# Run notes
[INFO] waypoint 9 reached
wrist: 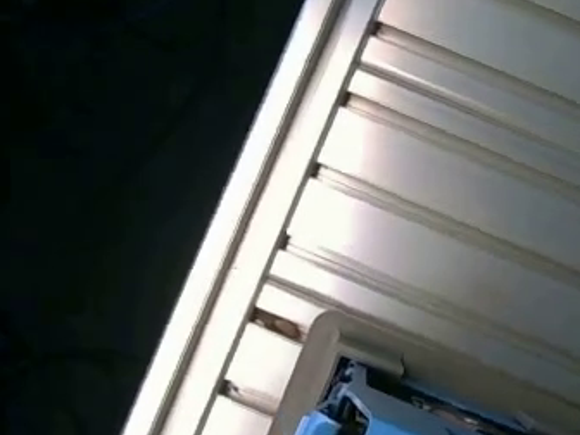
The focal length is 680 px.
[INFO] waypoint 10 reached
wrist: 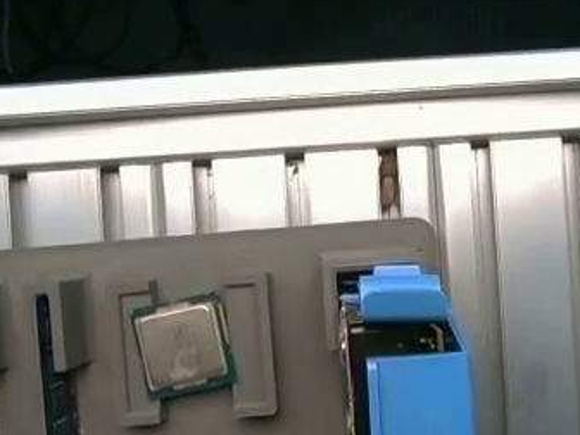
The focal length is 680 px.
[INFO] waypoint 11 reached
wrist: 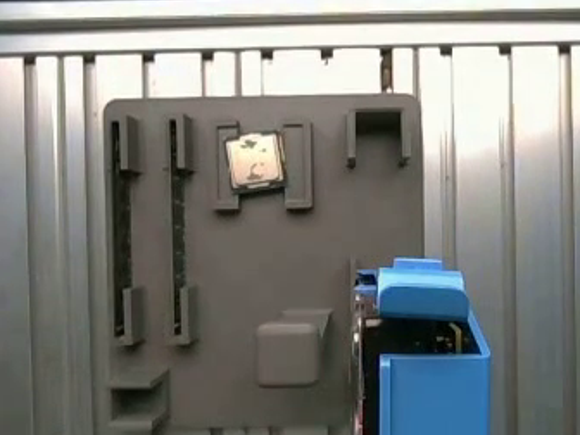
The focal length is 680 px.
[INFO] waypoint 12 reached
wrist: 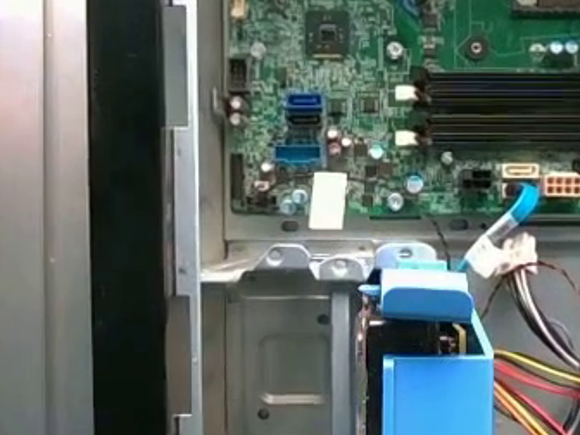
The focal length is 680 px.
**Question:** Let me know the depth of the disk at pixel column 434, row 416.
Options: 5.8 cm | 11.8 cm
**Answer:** 11.8 cm

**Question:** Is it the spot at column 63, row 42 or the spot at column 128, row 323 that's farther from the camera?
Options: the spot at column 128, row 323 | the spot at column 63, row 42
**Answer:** the spot at column 63, row 42

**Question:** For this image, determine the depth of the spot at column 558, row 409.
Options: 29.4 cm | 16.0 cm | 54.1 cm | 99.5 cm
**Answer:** 29.4 cm

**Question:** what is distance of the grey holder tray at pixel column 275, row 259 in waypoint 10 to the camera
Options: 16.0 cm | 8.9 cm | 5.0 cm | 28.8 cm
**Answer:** 28.8 cm

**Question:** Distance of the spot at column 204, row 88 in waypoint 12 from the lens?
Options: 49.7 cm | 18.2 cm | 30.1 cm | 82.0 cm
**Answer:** 30.1 cm

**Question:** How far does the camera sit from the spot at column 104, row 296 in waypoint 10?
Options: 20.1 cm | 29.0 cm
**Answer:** 29.0 cm

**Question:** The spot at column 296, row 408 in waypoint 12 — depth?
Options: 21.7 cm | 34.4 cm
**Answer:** 34.4 cm

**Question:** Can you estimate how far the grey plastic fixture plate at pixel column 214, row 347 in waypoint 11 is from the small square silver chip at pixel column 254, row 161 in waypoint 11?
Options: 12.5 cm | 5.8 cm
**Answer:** 12.5 cm

